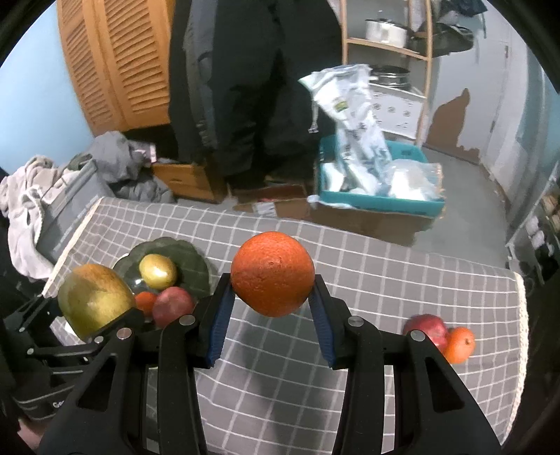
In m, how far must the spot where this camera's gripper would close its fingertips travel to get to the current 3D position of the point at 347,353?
0.074

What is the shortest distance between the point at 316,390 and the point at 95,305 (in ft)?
0.919

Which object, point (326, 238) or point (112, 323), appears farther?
point (326, 238)

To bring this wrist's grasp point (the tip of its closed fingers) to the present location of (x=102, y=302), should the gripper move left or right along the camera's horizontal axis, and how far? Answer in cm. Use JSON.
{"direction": "left", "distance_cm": 12.4}

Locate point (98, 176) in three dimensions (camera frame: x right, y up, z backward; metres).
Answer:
(-0.554, 0.160, -0.519)

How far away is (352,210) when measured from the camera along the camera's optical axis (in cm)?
51.2

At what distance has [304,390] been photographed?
0.230 metres

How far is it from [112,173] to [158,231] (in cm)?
53.0

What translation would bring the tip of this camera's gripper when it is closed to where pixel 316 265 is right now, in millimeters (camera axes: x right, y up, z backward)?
(74, -28, -218)

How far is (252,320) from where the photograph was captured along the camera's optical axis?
0.943 feet

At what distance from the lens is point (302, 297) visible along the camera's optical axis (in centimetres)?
10.0

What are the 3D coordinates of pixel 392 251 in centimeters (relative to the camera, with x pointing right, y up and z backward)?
(21.3, -4.4, -33.5)

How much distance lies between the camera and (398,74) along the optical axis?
0.537 meters

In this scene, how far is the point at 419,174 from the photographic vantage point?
0.443m

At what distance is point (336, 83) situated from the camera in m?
0.414

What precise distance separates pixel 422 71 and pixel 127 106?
1.310 m

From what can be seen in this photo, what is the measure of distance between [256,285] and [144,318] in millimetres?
108

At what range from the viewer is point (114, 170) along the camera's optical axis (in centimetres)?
69.1

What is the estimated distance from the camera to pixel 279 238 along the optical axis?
0.354ft

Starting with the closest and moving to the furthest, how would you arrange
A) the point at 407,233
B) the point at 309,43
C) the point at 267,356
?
1. the point at 267,356
2. the point at 309,43
3. the point at 407,233

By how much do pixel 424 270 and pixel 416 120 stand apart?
53.9 cm

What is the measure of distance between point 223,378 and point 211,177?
80.3cm

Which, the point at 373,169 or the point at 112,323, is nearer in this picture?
the point at 112,323

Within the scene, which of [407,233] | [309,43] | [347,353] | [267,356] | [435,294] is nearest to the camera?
[347,353]

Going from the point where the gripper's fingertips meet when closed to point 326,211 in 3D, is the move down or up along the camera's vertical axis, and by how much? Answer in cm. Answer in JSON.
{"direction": "up", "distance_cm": 7.6}

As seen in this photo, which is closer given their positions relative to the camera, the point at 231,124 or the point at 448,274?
the point at 448,274

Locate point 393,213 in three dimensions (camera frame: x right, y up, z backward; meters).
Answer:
(0.311, 0.034, -0.485)
